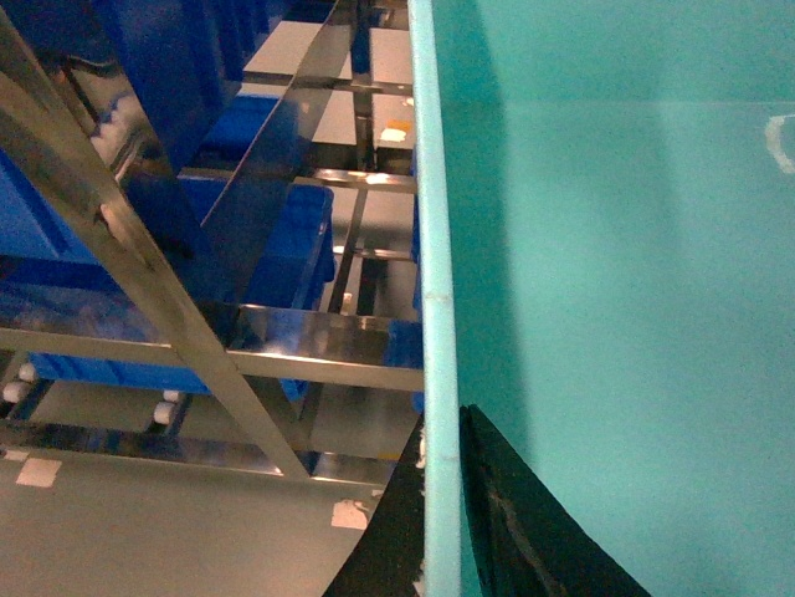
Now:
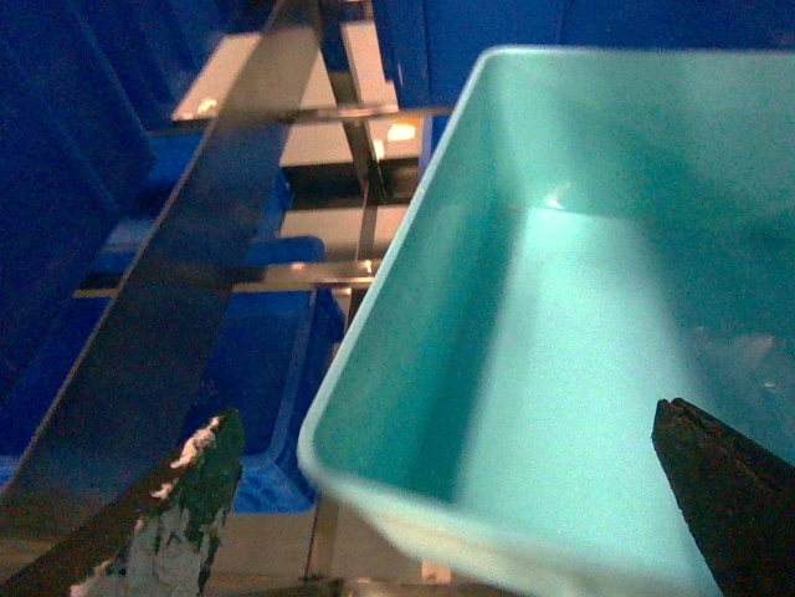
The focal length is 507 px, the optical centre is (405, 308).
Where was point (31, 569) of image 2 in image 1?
on the gripper
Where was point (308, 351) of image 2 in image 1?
[312, 277]
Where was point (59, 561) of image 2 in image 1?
on the gripper
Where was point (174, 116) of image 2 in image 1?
[244, 71]
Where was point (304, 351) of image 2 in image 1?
[309, 275]
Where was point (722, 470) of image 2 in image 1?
on the gripper
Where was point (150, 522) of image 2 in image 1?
on the gripper
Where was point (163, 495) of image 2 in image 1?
on the gripper
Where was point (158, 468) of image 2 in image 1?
on the gripper
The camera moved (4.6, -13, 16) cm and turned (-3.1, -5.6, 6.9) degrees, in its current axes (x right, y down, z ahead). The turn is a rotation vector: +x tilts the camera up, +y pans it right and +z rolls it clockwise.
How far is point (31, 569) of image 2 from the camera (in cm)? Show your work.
Same point in image 1: it moves with the camera, so can't triangulate
Depth ≈ 6.2 cm
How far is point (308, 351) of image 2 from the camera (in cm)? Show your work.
Same point in image 1: (312, 277)
Lens distortion: small
Without the rotation = (312, 277) rotated by (3.1, 5.6, -6.9) degrees = (357, 258)
Disparity in y = 258 − 351 = -93 px
Pixels from centre = 258 − 308 = -50 px
Depth = (focal length × move down − pixels from centre × move ahead) ÷ disparity = (507 × (-13) − (-50) × 16) ÷ (-93) = (-6591 − (-800)) ÷ (-93) = -5791 ÷ (-93) = 62.3 cm
